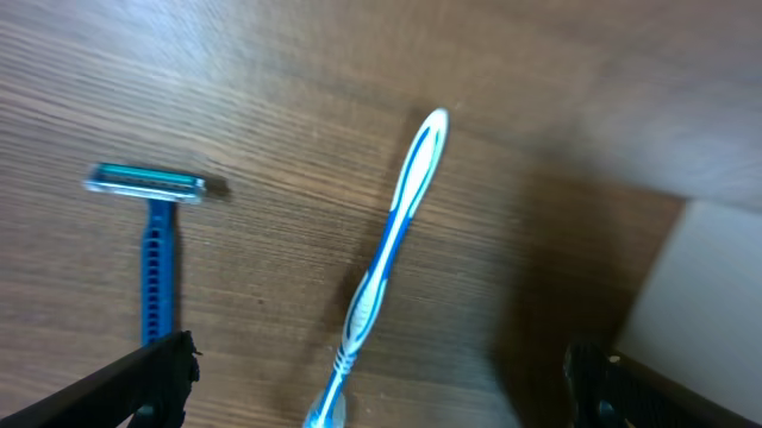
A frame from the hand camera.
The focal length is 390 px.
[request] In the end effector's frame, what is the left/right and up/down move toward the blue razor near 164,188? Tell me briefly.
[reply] You'd go 8.7 centimetres left and 1.4 centimetres up.
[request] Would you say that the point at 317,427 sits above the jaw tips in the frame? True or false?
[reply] False.
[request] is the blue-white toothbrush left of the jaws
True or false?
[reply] false
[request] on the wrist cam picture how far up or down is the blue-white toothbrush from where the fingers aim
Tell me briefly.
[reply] Target offset 2.7 centimetres up.
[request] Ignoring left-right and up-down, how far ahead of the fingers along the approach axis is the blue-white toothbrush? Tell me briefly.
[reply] Roughly 9.3 centimetres.
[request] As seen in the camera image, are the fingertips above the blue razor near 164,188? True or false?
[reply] False.
